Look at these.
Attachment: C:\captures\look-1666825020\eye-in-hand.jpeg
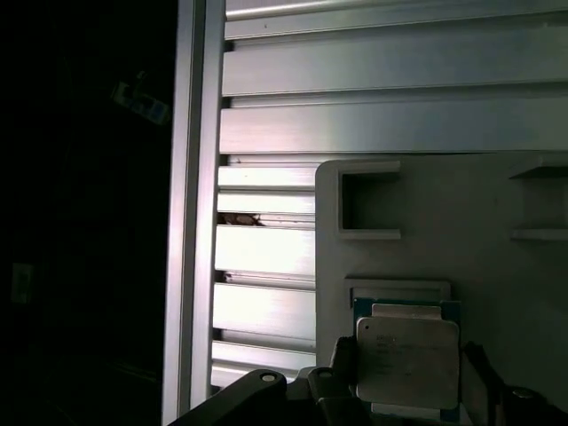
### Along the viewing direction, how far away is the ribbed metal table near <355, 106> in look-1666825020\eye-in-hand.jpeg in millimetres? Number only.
210

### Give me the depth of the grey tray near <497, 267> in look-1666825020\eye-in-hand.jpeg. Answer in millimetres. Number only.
182

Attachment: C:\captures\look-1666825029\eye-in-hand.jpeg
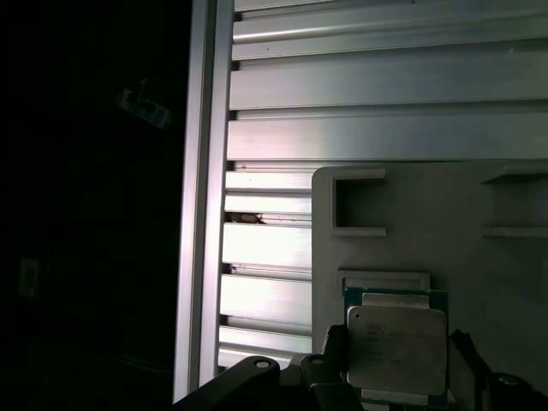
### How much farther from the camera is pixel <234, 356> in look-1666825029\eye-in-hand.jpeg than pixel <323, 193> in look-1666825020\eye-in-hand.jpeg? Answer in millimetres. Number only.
38

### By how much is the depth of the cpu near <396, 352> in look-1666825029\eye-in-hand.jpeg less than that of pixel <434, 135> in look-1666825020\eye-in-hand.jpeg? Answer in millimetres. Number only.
48

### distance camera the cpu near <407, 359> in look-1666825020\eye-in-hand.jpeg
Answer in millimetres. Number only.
153

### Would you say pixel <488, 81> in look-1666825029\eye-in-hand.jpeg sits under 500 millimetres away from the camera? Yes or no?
Yes.

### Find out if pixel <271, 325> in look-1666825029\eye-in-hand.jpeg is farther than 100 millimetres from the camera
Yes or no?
Yes.

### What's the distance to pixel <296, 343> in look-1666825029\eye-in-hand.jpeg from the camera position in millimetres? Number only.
231

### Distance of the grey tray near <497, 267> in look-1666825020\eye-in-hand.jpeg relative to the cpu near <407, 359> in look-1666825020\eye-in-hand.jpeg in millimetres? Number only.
74

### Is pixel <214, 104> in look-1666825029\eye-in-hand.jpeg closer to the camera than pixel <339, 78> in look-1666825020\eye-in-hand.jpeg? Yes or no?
No.

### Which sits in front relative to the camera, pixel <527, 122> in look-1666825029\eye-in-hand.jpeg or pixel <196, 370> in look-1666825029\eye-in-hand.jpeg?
pixel <527, 122> in look-1666825029\eye-in-hand.jpeg

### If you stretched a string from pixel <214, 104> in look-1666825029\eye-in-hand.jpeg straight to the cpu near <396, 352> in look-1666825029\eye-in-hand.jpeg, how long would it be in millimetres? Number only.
200

